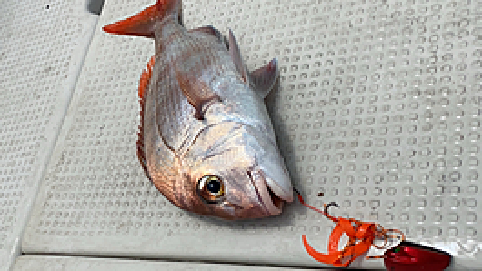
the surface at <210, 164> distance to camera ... 54.7 cm
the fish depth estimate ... 56.5 cm
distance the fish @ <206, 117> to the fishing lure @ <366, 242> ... 17.2 cm
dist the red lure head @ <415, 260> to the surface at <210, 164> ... 18.1 cm
